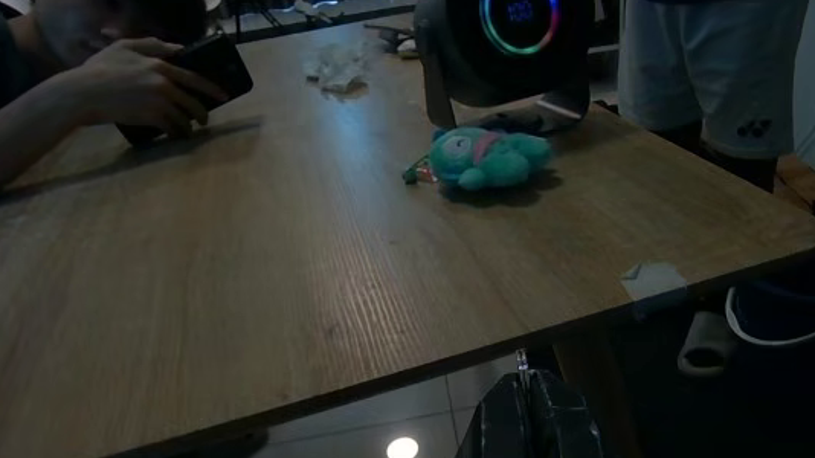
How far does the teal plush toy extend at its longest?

88 mm.

